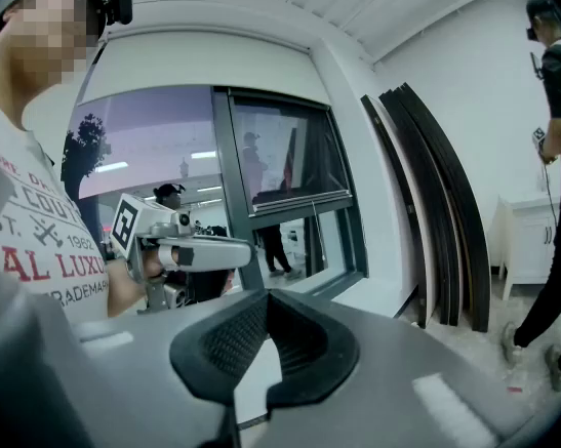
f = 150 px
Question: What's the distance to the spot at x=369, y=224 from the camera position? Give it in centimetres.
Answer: Estimated at 109.3 centimetres.

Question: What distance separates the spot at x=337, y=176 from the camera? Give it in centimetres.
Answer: The spot at x=337, y=176 sits about 115.0 centimetres away.

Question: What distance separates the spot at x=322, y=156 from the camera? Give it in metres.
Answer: Approximately 1.111 metres.

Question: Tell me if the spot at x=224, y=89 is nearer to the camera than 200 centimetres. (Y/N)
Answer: Y

